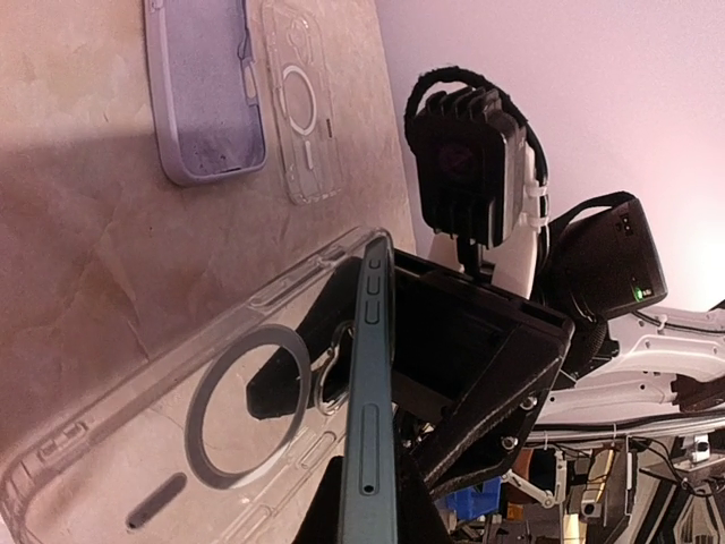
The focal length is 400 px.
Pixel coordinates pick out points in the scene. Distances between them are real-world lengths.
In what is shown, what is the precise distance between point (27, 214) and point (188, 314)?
0.086m

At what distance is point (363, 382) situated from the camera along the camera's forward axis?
90mm

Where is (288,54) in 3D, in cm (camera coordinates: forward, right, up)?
(26.1, -5.5, 16.0)

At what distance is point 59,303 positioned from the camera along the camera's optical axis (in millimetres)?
107

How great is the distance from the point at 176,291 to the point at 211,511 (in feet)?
0.353

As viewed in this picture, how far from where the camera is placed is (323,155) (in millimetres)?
308

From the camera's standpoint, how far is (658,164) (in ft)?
1.628

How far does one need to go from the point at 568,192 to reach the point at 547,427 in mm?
465

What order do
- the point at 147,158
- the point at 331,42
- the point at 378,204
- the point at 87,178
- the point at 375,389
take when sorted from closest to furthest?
1. the point at 375,389
2. the point at 87,178
3. the point at 147,158
4. the point at 331,42
5. the point at 378,204

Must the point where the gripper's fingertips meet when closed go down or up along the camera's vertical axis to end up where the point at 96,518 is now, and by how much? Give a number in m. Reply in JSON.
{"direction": "down", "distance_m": 0.039}

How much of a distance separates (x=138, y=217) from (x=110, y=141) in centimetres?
3.3

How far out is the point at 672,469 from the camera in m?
0.552

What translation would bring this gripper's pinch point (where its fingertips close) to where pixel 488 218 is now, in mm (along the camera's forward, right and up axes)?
(36, 41, 69)

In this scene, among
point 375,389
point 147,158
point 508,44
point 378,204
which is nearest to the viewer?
point 375,389

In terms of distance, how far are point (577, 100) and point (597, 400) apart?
433 millimetres

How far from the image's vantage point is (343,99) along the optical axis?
0.361m

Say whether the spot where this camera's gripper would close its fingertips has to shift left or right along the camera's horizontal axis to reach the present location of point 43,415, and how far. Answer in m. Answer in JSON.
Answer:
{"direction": "left", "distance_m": 0.105}

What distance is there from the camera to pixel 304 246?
0.903ft

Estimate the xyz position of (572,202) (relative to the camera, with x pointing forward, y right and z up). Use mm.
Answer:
(568, 330, 111)

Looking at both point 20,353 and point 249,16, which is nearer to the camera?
point 20,353

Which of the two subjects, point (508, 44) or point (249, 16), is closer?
point (249, 16)

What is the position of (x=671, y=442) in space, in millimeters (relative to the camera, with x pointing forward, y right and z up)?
(618, 650, -359)

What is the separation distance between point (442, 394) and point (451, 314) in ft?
0.122

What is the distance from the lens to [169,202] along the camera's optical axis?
0.159m

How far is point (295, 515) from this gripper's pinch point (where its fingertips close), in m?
0.181

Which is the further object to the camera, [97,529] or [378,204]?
[378,204]

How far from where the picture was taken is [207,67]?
0.584ft
